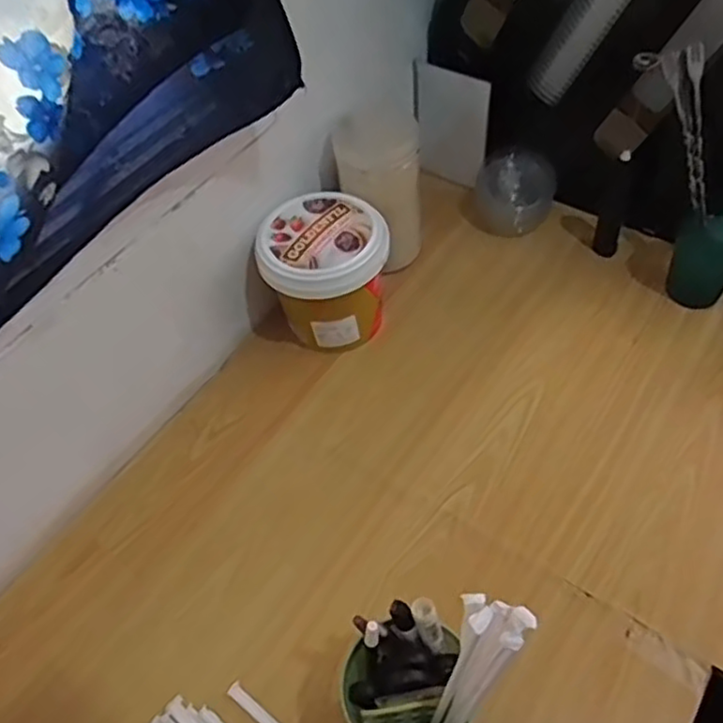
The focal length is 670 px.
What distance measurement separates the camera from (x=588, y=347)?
71.8cm

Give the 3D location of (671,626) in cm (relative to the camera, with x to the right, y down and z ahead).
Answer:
(25.7, 22.0, 53.7)

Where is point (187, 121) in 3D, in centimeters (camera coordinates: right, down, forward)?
(-14.1, -19.4, 56.3)

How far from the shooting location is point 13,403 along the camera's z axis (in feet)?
1.86

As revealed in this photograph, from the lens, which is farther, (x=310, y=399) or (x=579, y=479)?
(x=310, y=399)

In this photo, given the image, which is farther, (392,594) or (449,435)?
(449,435)

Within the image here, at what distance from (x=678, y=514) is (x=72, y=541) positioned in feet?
1.83

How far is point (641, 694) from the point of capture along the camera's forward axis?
520mm

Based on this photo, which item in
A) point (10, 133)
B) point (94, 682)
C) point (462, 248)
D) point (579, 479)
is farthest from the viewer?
point (462, 248)

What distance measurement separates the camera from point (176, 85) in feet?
1.81

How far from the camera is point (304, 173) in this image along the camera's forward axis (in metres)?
0.74

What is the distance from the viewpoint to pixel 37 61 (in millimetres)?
405

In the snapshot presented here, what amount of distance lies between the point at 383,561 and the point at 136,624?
21.9 centimetres

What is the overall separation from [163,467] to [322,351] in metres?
0.20

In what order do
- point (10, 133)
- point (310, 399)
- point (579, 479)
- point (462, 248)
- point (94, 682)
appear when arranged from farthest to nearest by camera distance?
point (462, 248) → point (310, 399) → point (579, 479) → point (94, 682) → point (10, 133)

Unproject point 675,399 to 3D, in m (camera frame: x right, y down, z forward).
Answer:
(0.317, 0.039, 0.662)

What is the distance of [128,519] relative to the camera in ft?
2.12

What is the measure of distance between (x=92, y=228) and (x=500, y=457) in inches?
16.11

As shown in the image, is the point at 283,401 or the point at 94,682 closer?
the point at 94,682

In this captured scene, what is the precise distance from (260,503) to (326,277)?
22.6cm

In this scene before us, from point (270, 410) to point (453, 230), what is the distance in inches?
12.87

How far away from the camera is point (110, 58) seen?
0.51 meters

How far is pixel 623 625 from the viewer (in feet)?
1.79
